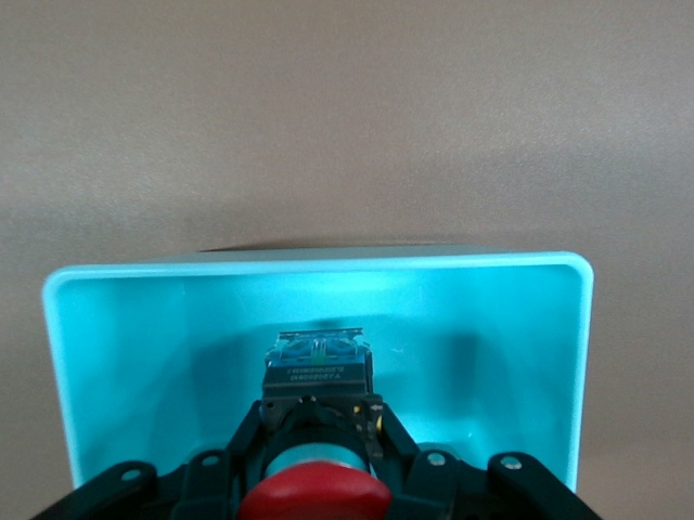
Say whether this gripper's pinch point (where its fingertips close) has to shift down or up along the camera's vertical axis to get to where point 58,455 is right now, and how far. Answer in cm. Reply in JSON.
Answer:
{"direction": "down", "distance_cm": 2.5}

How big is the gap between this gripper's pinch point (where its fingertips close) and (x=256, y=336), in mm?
47

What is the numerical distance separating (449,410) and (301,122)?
0.462ft

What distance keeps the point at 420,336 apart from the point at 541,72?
12.0 centimetres

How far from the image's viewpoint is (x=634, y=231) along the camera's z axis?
18.1cm

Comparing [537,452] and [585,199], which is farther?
[585,199]

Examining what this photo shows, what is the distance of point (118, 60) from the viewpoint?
0.162 m

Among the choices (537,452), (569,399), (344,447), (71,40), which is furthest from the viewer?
(71,40)

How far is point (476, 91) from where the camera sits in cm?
16.9

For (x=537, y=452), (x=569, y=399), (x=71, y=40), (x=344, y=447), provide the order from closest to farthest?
(x=344, y=447) → (x=569, y=399) → (x=537, y=452) → (x=71, y=40)

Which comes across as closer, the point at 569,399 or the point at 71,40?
the point at 569,399

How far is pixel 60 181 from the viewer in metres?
0.169

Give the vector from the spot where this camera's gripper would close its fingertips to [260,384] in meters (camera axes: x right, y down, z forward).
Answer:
(-0.029, -0.009, 0.022)

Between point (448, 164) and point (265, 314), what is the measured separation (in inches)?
3.94

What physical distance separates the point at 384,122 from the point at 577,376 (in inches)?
4.52

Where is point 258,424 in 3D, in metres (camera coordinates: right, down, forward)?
(-0.030, 0.052, 0.136)

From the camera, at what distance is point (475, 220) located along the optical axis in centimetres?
17.8

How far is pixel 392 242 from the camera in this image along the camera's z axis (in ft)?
0.583

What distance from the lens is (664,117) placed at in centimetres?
17.3

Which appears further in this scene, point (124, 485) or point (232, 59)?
point (232, 59)

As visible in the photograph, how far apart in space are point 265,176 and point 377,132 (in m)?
0.049

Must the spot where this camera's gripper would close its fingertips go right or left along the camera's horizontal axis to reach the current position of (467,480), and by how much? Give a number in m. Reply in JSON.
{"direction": "right", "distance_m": 0.040}

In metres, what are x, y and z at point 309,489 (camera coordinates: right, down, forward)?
(-0.008, 0.044, 0.082)

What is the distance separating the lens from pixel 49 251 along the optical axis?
0.174 m

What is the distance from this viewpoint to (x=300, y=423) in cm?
10.8

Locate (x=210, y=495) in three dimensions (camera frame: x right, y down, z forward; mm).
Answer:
(-31, 52, 93)

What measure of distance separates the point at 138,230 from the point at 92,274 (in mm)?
71
